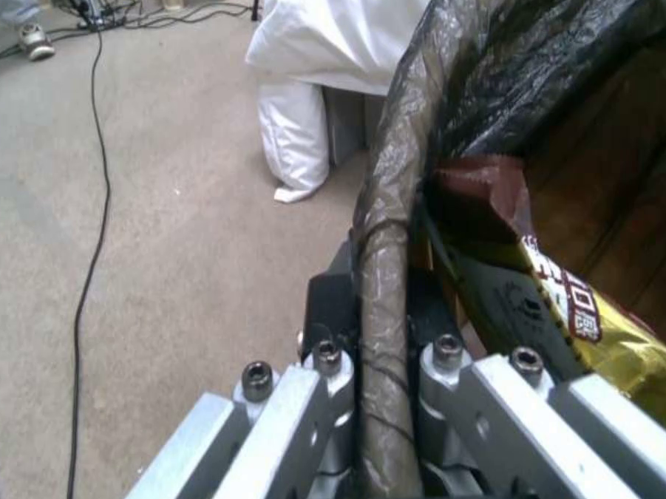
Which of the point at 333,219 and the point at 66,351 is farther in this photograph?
the point at 333,219

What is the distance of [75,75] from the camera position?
1339 mm

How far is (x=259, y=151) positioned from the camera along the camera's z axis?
39.45 inches

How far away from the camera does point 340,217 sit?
83.3 cm

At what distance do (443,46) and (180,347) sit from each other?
617 millimetres

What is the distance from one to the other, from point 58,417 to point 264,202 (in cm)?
49.6

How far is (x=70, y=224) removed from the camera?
33.00 inches

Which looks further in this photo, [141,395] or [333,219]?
[333,219]

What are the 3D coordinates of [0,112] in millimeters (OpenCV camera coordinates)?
(-1074, -331, 1169)

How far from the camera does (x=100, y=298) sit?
0.70m

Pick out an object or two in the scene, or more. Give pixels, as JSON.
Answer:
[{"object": "wrapper", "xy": [572, 310]}]

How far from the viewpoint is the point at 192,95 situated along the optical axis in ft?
4.01

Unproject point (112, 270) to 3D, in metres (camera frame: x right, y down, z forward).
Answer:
(-0.454, 0.033, 0.746)

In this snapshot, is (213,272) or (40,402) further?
(213,272)

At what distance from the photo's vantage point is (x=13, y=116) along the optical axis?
45.46 inches

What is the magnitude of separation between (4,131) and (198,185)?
0.70 m

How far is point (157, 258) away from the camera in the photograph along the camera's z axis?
76.8cm

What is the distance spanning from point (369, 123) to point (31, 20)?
1420 millimetres
